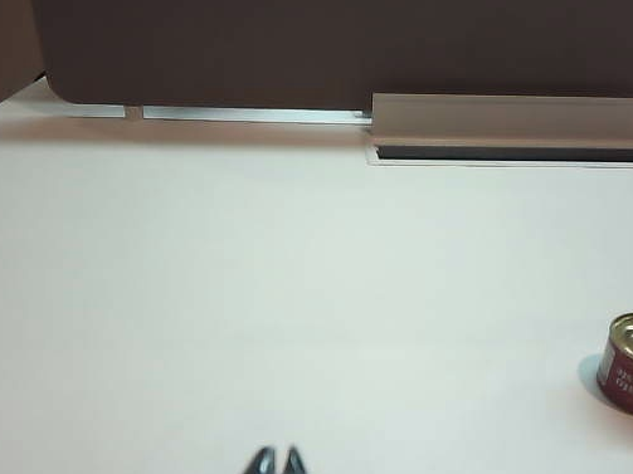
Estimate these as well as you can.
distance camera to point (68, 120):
78.6 centimeters.
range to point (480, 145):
72.8 centimeters.
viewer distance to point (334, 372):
34.8 centimeters.
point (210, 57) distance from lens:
74.0 centimeters.
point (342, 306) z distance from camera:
41.1 centimeters.
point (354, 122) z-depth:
80.7 centimeters.
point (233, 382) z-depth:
34.1 centimeters.
